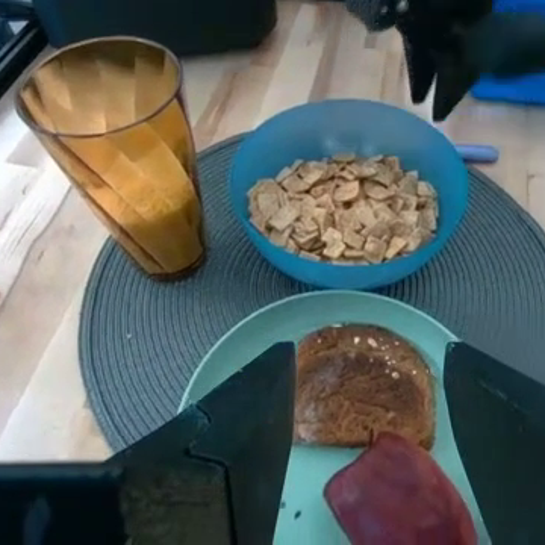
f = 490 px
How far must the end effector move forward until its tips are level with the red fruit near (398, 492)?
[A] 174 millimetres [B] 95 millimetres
B
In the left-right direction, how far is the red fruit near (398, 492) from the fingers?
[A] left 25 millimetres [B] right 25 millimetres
B
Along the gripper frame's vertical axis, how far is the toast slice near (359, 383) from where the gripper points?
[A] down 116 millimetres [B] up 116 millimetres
A
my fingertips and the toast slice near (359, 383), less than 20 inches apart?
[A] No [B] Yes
B
